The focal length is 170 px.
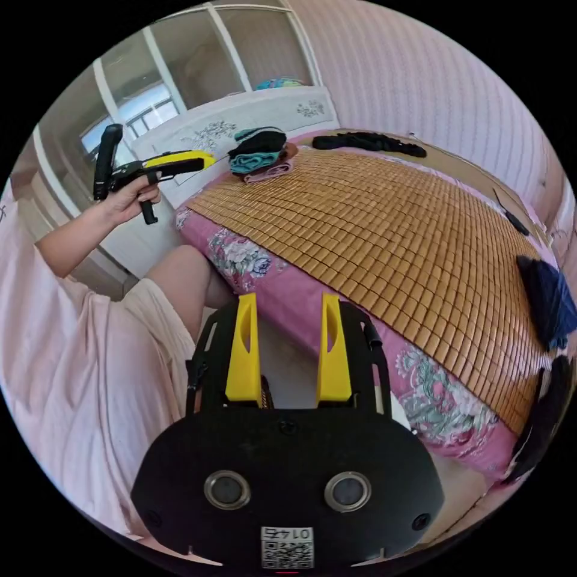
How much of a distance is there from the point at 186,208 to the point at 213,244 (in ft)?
1.747

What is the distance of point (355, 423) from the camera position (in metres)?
0.043

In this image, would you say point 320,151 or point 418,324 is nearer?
point 418,324

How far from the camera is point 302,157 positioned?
0.782m

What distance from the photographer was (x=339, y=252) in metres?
0.366

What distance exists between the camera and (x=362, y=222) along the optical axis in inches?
15.87

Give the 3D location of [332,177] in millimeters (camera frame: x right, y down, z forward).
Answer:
(177, -472, 571)

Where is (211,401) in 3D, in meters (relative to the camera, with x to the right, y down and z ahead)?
(-0.031, 0.043, 0.056)

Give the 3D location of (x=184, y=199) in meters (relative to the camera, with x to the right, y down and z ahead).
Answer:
(-0.673, -0.610, 0.860)

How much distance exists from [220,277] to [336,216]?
44.0 cm

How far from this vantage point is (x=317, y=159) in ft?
2.373

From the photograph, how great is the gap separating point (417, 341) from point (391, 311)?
0.072 m

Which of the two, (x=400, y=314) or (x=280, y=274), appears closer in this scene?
(x=400, y=314)

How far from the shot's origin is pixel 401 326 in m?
0.255

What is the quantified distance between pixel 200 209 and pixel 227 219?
0.280 meters

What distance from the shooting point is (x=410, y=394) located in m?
0.205

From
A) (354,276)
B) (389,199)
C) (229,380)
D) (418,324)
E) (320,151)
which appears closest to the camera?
(229,380)

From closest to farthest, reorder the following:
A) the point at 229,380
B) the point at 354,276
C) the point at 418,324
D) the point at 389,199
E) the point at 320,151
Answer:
1. the point at 229,380
2. the point at 418,324
3. the point at 354,276
4. the point at 389,199
5. the point at 320,151

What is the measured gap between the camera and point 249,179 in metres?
0.694

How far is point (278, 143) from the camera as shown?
1.856 ft

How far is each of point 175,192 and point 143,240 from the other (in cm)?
42.3

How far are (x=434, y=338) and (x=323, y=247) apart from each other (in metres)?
0.301

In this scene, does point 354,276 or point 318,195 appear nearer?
point 354,276
